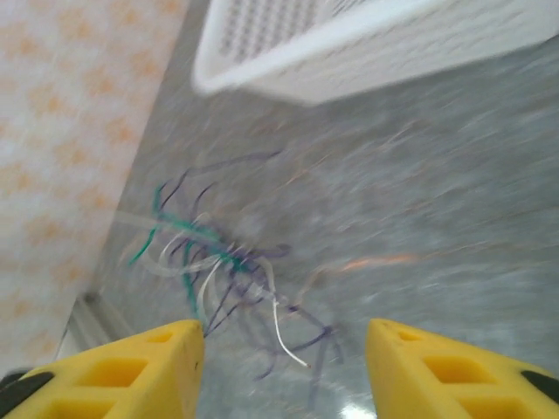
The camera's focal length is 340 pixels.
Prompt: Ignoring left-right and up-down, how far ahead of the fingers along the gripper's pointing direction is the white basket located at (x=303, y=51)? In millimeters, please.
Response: Approximately 129mm.

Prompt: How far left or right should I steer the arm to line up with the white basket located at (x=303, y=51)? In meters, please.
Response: 0.010m to the right or so.

